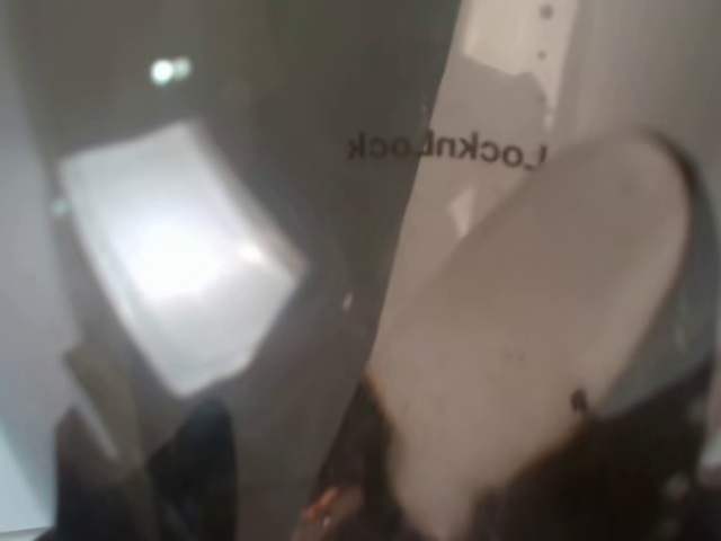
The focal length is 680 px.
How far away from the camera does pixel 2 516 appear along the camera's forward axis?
358 mm

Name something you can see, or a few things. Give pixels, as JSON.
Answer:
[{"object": "bottle wall", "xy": [225, 225]}]
